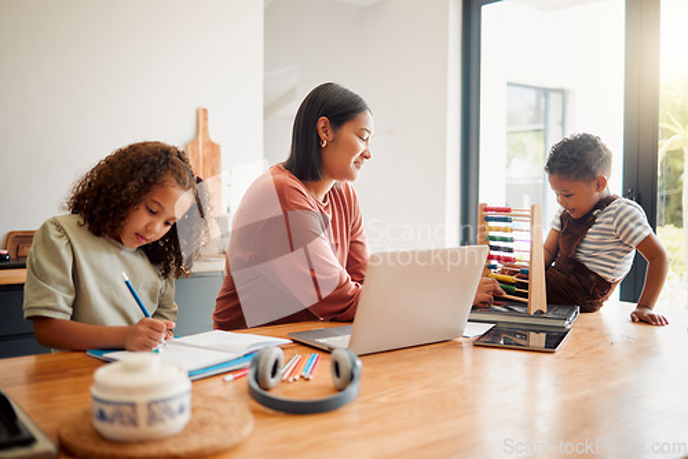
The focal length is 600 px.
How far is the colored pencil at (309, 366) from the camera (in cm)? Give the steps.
Edge pixels: (316, 353), (304, 379)
Actual size across the view ~ 5.4 cm
Size in the image = sqrt((316 - 304)**2 + (379 - 353)**2) = 29 px
Depth = focal length * actual size / size in the image = 600 * 5.4 / 29 = 111.7 cm
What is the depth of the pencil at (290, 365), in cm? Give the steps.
Edge pixels: (298, 354), (283, 380)
Actual size across the view ~ 5.6 cm
Size in the image = sqrt((298 - 283)**2 + (380 - 354)**2) = 30 px
Depth = focal length * actual size / size in the image = 600 * 5.6 / 30 = 112.0 cm
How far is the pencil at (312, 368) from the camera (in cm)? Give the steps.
Edge pixels: (317, 353), (306, 380)
Actual size across the view ~ 5.5 cm
Size in the image = sqrt((317 - 306)**2 + (380 - 353)**2) = 29 px
Depth = focal length * actual size / size in the image = 600 * 5.5 / 29 = 113.8 cm
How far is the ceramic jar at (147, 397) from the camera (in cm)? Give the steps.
Edge pixels: (90, 396), (191, 396)
Actual size across the view ~ 12.2 cm
Size in the image = 191 - 90 = 101 px
Depth = focal length * actual size / size in the image = 600 * 12.2 / 101 = 72.5 cm
